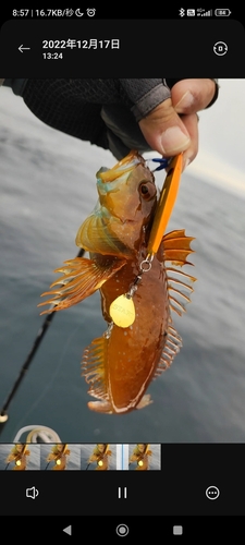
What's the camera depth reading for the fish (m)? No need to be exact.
0.26 metres

